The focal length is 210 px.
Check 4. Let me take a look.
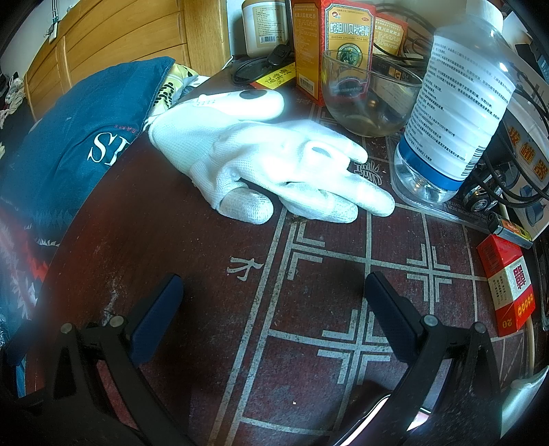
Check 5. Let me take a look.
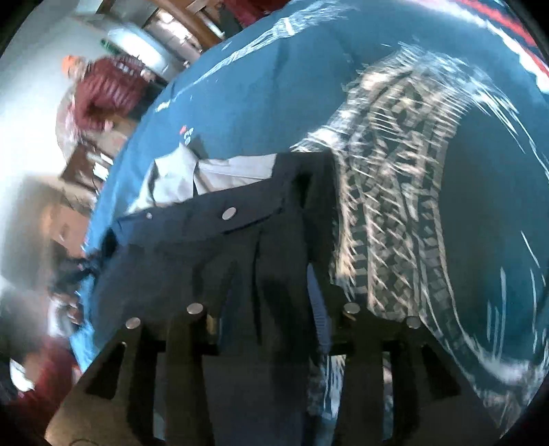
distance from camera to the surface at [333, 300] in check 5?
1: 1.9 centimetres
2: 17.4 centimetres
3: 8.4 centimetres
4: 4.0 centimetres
3: 8.4 centimetres
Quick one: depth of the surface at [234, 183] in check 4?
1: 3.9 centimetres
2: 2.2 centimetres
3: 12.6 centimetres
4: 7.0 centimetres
4: 7.0 centimetres
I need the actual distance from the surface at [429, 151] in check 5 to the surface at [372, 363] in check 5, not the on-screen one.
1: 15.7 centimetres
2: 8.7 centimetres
1: 15.7 centimetres
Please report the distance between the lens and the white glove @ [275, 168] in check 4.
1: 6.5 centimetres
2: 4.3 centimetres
1: 6.5 centimetres
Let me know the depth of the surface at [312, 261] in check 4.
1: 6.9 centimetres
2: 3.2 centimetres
1: 6.9 centimetres
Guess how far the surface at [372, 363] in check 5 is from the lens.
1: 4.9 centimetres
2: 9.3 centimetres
1: 4.9 centimetres
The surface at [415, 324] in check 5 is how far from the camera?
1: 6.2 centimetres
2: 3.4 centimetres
1: 6.2 centimetres
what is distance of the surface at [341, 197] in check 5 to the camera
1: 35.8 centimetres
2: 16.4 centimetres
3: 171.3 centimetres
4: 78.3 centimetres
2: 16.4 centimetres
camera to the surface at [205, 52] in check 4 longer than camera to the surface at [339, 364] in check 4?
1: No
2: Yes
2: Yes
